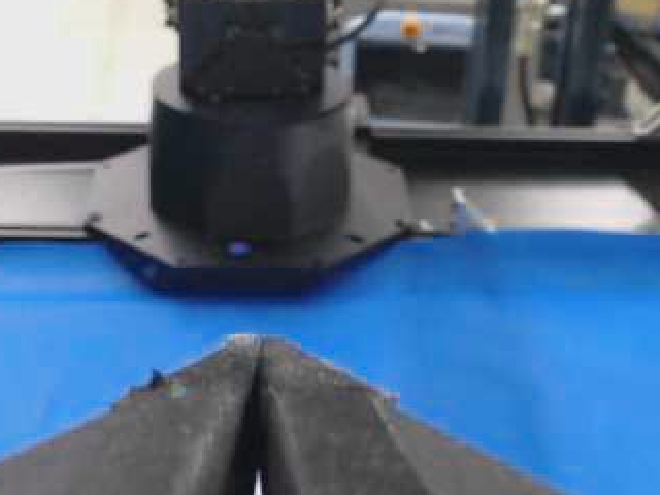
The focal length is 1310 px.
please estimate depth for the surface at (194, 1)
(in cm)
The depth of the surface at (194, 1) is 72 cm.
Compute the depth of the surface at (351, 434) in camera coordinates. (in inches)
Measured from the camera, the surface at (351, 434) is 5 in away.
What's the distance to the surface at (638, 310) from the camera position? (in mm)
The camera sees the surface at (638, 310) at a depth of 780 mm.
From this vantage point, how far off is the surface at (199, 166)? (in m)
From where the picture was taken, the surface at (199, 166) is about 0.76 m away.
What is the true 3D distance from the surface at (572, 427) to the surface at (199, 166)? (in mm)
The distance of the surface at (572, 427) from the surface at (199, 166) is about 258 mm.
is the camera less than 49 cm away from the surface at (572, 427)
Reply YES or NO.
NO
